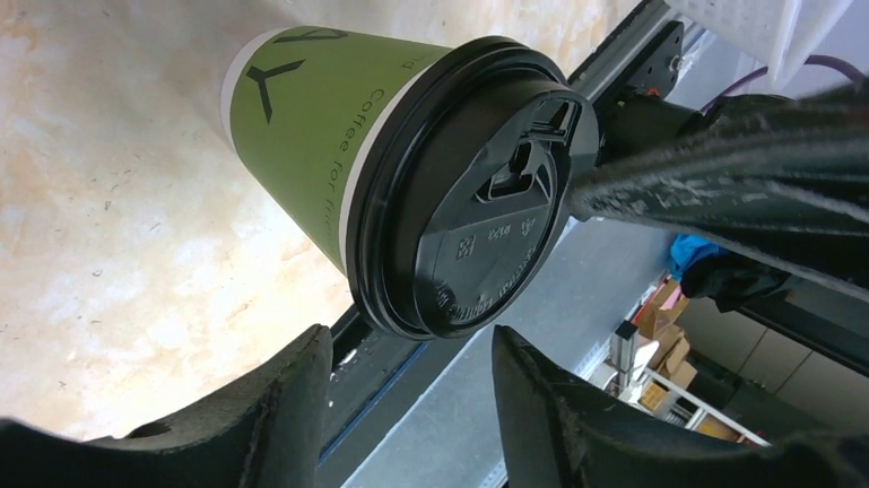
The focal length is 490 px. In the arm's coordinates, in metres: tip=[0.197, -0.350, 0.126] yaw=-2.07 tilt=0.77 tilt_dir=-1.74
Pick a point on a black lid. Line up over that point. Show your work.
Black lid: pixel (457, 220)
Going straight down, the gripper lands at: (238, 201)
Gap right in the picture ~ 0.008 m
Gap up in the picture ~ 0.041 m, after correcting for the viewing angle (in raw pixels, the point is below the landing spot)
Picture right, in the arm's axes = (cos(yaw), sin(yaw)) = (cos(-2.07), sin(-2.07)) = (-0.479, -0.878)
Picture up, in the arm's axes = (-sin(yaw), cos(yaw)) = (0.878, -0.479)
Move = gap right * picture right + gap up * picture up = 0.008 * (-0.479, -0.878) + 0.041 * (0.878, -0.479) = (0.032, -0.027) m
Goal = tip + move = (0.197, -0.350) + (0.032, -0.027) = (0.229, -0.377) m
Distance to move = sqrt(0.032**2 + (-0.027)**2) = 0.042 m
Lined up before the move (within 0.02 m)? 0.042 >= 0.02, so no
